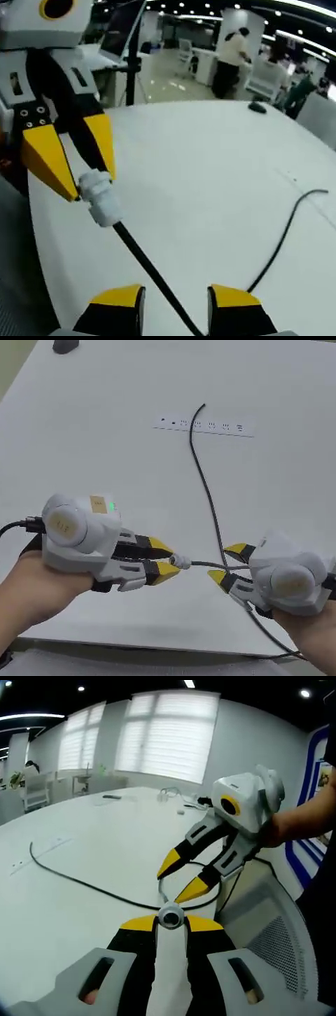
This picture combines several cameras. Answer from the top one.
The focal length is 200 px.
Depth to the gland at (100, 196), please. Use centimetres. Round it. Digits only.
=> 11
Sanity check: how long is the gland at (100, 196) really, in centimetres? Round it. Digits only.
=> 3
